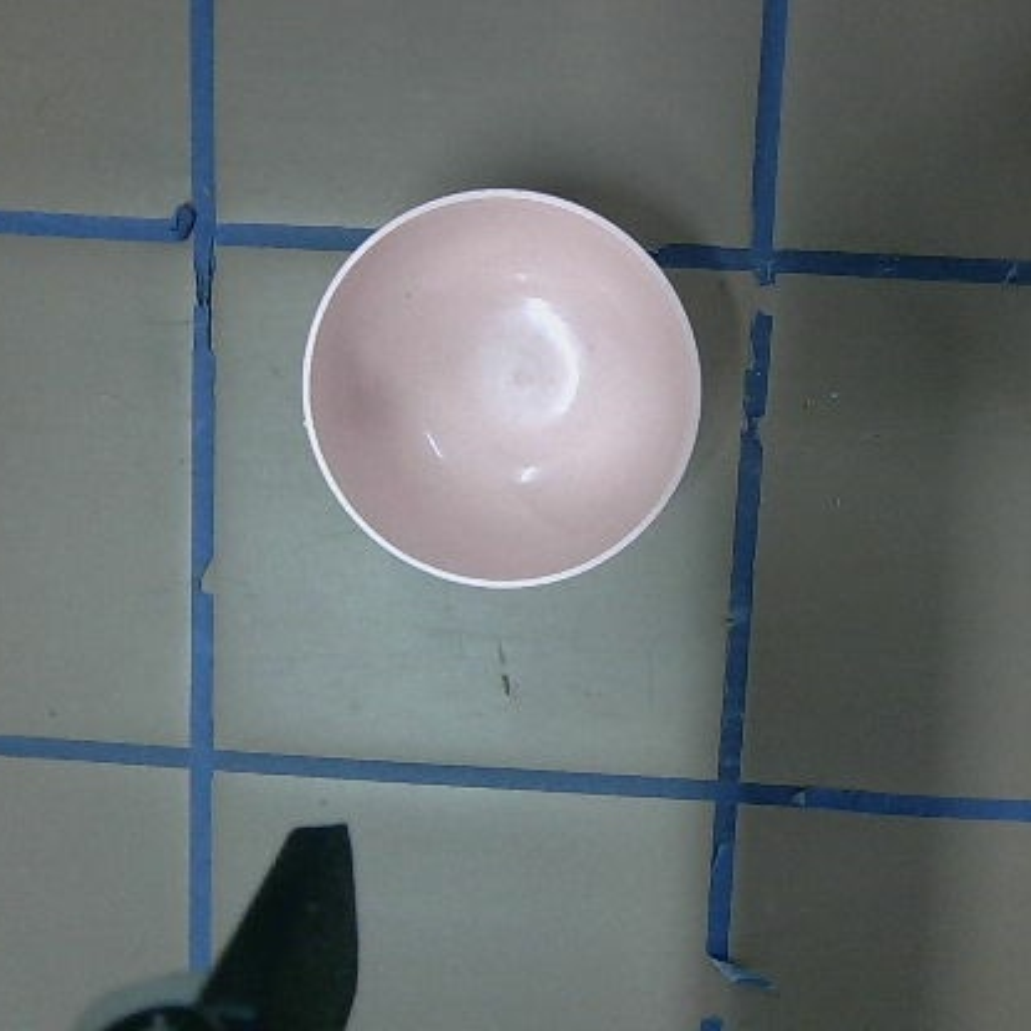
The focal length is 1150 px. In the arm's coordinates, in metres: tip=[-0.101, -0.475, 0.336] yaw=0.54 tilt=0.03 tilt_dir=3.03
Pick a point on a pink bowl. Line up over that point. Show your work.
Pink bowl: pixel (505, 388)
Going straight down, the gripper lands at: (663, 498)
Offset right in the image ≈ -0.066 m
Offset up in the image ≈ 0.049 m
Image right, in the arm's axes = (cos(yaw), sin(yaw)) = (cos(0.54), sin(0.54)) = (0.858, 0.514)
Image up, in the arm's axes = (-sin(yaw), cos(yaw)) = (-0.514, 0.858)
Move = offset right × image right + offset up × image up = -0.066 × (0.858, 0.514) + 0.049 × (-0.514, 0.858) = (-0.082, 0.008) m
Target = tip + move = (-0.101, -0.475) + (-0.082, 0.008) = (-0.183, -0.467) m
Length of the move = √((-0.082)² + 0.008²) = 0.082 m
Lined up already (within 0.02 m)? 0.082 ≥ 0.02, so no
